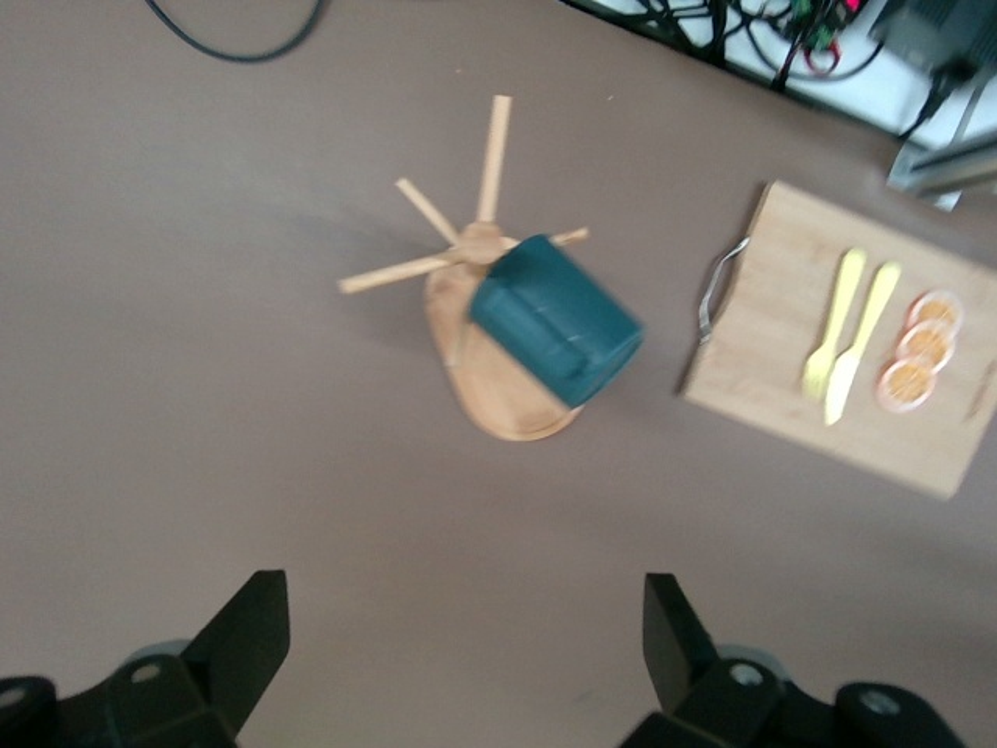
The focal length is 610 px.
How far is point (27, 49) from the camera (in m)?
0.576
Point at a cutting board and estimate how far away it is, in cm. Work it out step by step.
Position in the image: (770, 320)
Edges: (817, 449), (906, 236)
Size in pixels = √((906 - 817)² + (449 - 236)²) = 231 px
Real size ≈ 24.1 cm
Distance from the camera = focal length · real size / size in pixels = 610 · 24.1 / 231 = 63.6 cm
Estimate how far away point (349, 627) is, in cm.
66.1
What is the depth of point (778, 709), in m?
0.098
